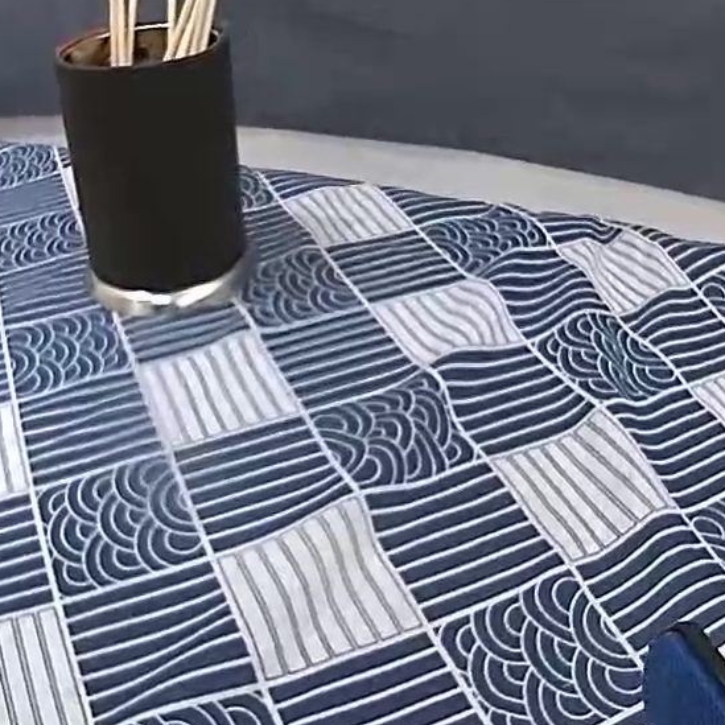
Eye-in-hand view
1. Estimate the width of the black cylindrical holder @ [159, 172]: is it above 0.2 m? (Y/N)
N
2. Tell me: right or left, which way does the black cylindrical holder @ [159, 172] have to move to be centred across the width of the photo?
right
